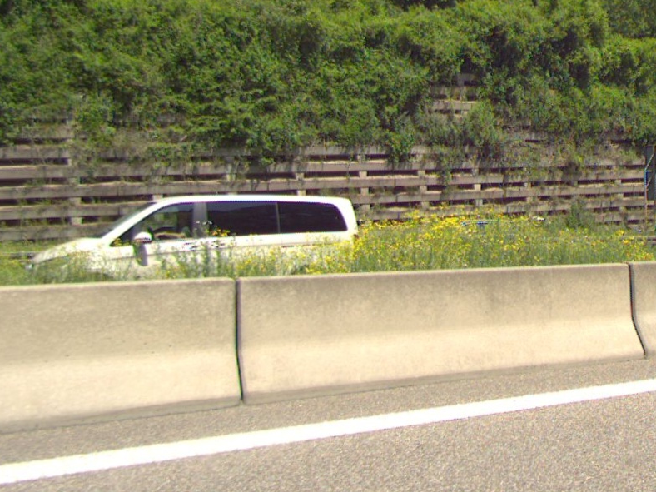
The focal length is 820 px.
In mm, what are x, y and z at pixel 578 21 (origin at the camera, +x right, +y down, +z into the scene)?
(10930, -9473, 34183)

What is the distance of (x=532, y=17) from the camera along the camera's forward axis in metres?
33.2

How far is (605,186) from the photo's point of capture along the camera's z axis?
34805mm

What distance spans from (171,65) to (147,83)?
0.98 m

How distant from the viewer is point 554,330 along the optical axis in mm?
6779

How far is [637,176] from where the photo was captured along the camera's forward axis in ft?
115

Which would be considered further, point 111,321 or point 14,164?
point 14,164

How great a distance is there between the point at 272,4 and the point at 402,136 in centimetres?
661

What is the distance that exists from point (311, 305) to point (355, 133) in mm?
25124

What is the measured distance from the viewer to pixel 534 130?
3377 cm

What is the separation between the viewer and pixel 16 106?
27492 mm

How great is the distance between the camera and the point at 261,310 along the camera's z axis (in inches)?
238

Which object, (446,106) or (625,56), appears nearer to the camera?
(446,106)

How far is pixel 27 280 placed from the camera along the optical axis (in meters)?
6.89

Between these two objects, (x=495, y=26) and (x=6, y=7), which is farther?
(x=495, y=26)

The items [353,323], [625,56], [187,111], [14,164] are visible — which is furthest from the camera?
[625,56]

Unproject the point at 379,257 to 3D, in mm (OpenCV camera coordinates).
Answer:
(457, 100, 7218)

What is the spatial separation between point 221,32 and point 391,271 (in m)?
24.9

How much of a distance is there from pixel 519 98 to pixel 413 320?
28949 millimetres

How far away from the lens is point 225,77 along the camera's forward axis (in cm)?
2977

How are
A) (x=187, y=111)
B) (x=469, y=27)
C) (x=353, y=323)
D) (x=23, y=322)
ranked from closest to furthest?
(x=23, y=322)
(x=353, y=323)
(x=187, y=111)
(x=469, y=27)

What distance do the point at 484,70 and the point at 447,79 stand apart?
1.66 metres

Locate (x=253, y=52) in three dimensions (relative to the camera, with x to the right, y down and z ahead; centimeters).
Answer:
(-255, -667, 3004)
